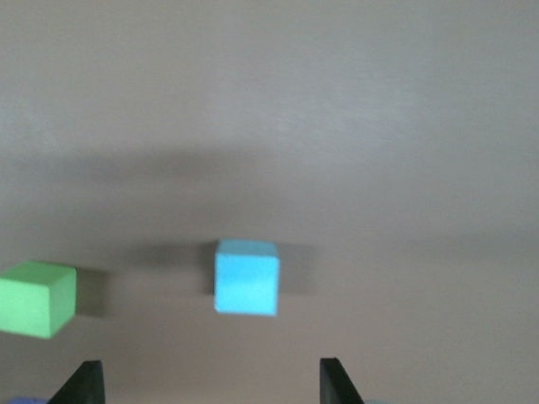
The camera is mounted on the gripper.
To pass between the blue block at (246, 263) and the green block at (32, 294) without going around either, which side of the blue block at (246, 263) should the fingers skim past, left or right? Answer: left
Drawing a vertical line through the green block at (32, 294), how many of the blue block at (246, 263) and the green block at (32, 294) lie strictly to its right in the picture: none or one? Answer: one
